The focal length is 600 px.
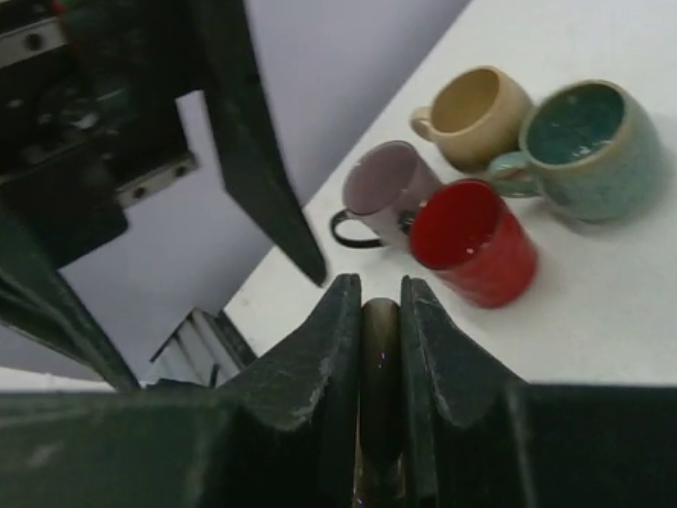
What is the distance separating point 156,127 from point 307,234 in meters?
0.086

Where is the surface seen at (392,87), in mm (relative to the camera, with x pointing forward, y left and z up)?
(837, -77, 236)

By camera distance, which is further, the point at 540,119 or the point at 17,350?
the point at 17,350

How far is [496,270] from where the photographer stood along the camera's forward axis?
485mm

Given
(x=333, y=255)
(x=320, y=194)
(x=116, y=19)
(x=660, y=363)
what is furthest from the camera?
(x=320, y=194)

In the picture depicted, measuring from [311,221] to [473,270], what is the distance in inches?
13.01

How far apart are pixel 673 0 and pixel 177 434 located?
0.686 meters

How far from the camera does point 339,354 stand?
0.096 metres

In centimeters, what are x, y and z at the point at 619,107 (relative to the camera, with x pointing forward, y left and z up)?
(46.8, -23.2, 12.0)

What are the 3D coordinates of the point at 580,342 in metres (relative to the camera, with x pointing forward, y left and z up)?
(0.457, -0.188, -0.069)

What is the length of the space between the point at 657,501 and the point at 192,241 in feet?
2.594

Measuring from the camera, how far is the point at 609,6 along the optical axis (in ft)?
2.022

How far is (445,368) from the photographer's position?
8.9 centimetres

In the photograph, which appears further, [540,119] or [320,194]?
[320,194]

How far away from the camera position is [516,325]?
502 mm

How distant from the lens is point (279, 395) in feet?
0.260

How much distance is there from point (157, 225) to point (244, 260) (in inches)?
5.15

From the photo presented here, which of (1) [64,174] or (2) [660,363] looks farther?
(2) [660,363]

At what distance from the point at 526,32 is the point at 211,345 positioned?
542mm

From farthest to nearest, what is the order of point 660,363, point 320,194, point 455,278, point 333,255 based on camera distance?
point 320,194 → point 333,255 → point 455,278 → point 660,363

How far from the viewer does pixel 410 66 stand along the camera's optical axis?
2.747ft

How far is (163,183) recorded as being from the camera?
268 mm

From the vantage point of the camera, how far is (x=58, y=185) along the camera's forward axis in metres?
0.229
